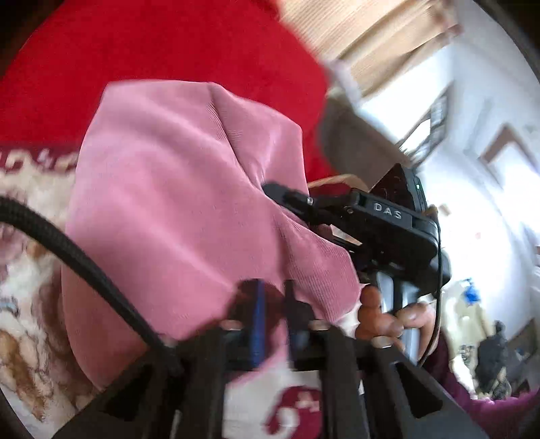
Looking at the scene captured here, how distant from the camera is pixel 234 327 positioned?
0.07 meters

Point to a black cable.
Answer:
[84,257]

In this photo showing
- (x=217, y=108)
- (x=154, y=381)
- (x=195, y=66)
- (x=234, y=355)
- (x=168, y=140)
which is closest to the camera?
(x=154, y=381)

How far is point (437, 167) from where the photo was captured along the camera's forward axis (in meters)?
2.03

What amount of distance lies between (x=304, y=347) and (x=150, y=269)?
0.258 feet

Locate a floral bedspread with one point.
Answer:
(27, 304)

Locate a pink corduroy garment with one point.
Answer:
(176, 203)

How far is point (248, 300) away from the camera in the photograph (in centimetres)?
9.9

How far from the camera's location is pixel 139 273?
0.278ft

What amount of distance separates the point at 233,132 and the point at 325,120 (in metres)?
0.79

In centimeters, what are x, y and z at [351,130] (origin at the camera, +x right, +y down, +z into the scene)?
(39.1, -48.4, 84.6)

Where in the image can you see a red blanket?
(169, 51)

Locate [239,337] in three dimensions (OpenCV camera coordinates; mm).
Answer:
(-12, 42, 74)

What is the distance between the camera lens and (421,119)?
1.46m

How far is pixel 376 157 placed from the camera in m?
0.79

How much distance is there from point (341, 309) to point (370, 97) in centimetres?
139.4

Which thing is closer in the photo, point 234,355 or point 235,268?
point 234,355

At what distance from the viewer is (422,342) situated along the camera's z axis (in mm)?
125

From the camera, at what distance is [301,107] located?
55.8cm

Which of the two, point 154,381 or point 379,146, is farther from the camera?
point 379,146

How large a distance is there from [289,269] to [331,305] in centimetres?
3.6
